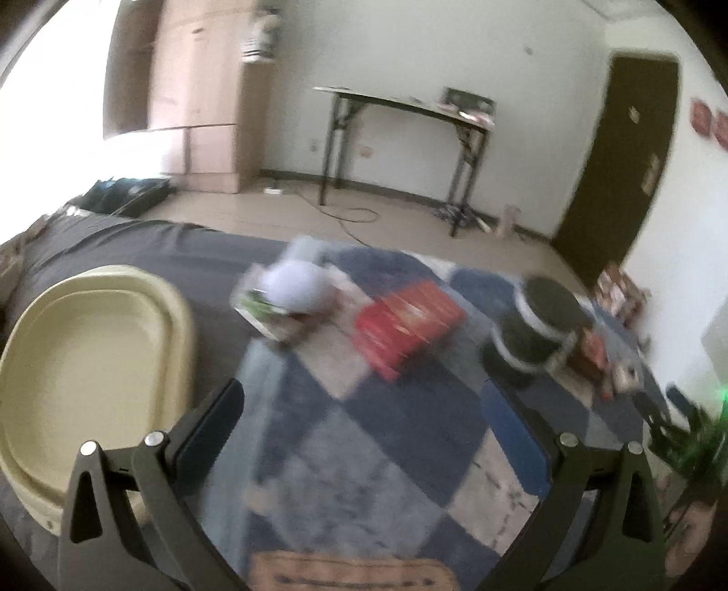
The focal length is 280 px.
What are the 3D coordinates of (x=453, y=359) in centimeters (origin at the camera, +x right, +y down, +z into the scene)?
(7.8, 5.5, 23.3)

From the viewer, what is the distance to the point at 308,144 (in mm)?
1516

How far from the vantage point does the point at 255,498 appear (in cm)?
12.9

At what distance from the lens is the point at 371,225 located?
135.7 cm

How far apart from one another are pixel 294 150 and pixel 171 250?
1536 mm

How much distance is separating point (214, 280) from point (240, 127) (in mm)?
1349

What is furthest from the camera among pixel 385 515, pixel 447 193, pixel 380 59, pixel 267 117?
pixel 447 193

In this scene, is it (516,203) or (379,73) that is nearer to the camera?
(379,73)

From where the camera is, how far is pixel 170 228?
30.6cm

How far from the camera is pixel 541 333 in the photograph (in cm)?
17.0

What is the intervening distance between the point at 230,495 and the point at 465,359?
0.215m

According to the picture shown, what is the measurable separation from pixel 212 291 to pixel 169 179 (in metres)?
1.490

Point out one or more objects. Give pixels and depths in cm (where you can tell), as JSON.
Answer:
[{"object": "cylinder", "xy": [537, 328], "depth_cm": 17.1}, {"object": "small box", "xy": [265, 315], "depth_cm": 20.8}, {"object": "red box", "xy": [405, 325], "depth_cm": 19.8}, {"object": "cream tub", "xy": [87, 378]}]

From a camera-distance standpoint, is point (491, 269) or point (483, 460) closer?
point (483, 460)

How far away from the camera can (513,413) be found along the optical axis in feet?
0.258

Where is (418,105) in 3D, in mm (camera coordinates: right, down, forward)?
(250, -881, 1057)

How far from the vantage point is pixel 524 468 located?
0.064 m

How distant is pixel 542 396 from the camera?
220 mm
